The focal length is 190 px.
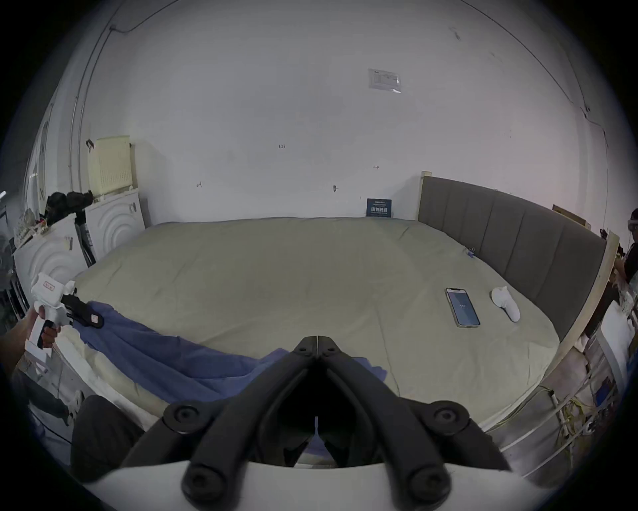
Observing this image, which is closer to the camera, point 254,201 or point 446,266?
point 446,266

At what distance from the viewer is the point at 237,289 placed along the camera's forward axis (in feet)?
1.587

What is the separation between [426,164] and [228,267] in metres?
1.333

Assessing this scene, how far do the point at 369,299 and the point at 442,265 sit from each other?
0.333 m

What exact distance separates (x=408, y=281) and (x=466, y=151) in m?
1.311

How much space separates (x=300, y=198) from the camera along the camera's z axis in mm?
1196

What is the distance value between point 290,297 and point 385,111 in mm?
1238

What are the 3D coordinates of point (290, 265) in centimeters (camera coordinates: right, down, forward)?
(-9.2, 3.2, 60.5)

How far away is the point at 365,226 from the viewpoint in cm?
98.5

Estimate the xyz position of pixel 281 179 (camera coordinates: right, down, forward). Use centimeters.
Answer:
(-24.1, -49.2, 114.5)

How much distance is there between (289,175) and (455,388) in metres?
1.257

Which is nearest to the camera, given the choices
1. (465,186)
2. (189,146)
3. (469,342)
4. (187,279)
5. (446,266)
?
(469,342)

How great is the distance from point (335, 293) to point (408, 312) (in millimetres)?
189

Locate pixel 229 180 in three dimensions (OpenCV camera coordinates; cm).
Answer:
(-61.5, -51.5, 113.3)

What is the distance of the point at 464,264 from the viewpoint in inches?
21.82

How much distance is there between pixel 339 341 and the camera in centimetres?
34.7

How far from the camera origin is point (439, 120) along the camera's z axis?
923 mm

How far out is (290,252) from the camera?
69.8cm

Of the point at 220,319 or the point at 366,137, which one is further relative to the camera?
the point at 366,137

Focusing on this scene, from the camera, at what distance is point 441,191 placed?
0.861 metres

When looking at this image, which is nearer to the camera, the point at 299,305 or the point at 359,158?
the point at 299,305

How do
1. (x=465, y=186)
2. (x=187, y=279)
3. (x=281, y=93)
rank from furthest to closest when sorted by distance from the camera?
(x=281, y=93) → (x=465, y=186) → (x=187, y=279)

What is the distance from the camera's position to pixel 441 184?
85.3cm
